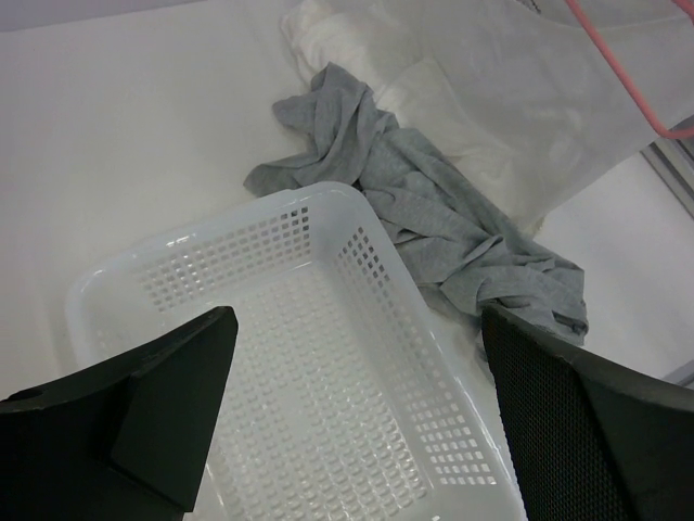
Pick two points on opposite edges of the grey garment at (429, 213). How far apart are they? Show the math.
Actual size ≈ 42.6 cm
Edge pixels: (278, 118), (586, 313)
Size in the image = √((586 − 278)² + (313 − 118)²) = 365 px
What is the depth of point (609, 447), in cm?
7.3
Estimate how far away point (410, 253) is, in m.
0.455
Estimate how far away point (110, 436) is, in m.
0.077
